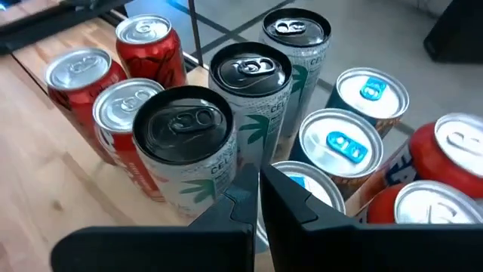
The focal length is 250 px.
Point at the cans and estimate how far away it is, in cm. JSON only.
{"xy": [182, 136], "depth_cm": 12.9}
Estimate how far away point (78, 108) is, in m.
0.20
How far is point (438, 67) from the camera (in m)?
1.77
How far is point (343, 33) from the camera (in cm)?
202.5
